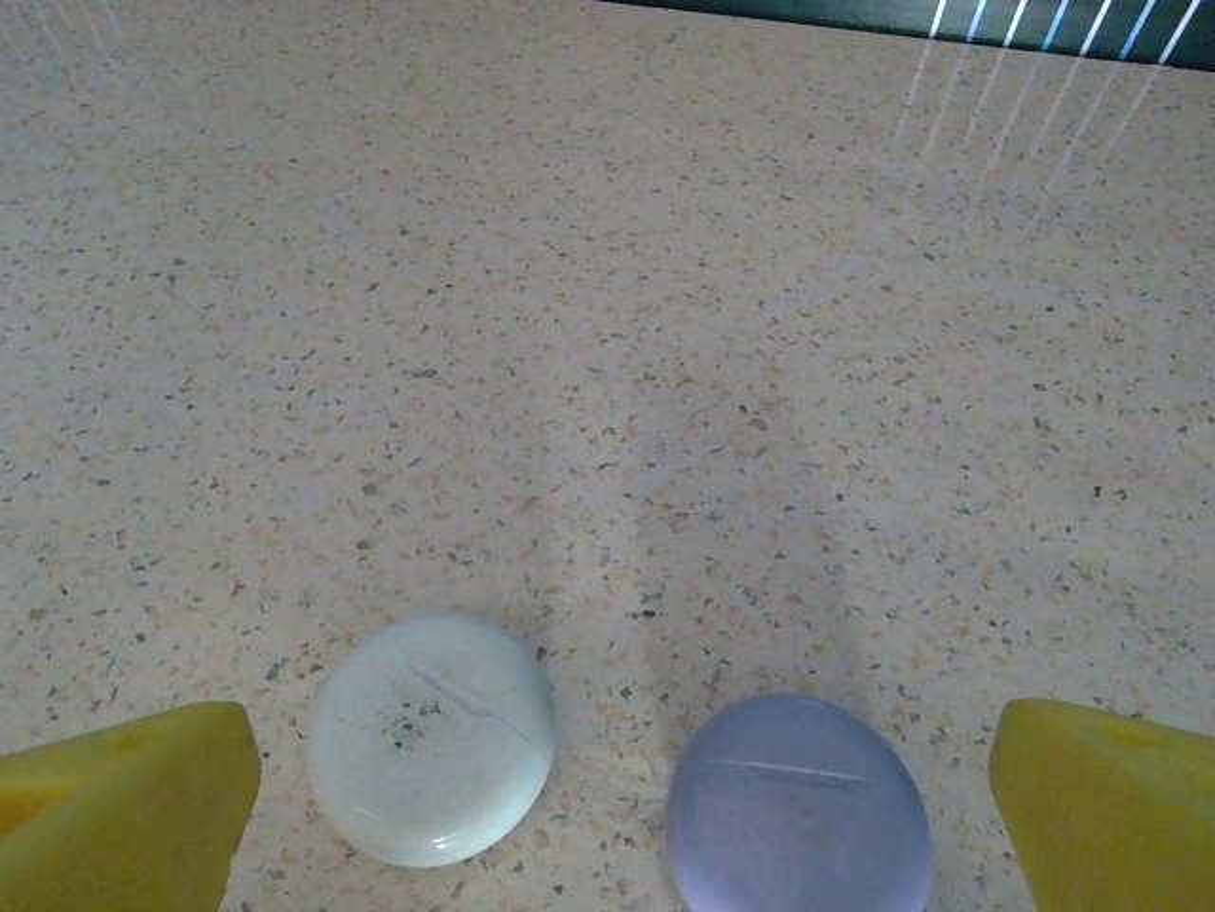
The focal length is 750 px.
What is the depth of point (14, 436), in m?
0.211
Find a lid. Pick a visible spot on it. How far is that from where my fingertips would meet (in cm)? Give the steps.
Where the fingertips would meet: pixel (621, 740), depth ≈ 9.3 cm
Lid: pixel (794, 808), depth ≈ 13.5 cm
Ahead = object depth - fingertip depth = 13.5 - 9.3 = 4.2 cm
Right of the fingertips ≈ 3.2 cm
Down from the fingertips ≈ 2.8 cm
Total distance = √(ahead² + right² + down²) = √(4.2² + 3.2² + 2.8²) = 6.0 cm
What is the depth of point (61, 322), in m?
0.240
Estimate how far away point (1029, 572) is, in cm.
18.9
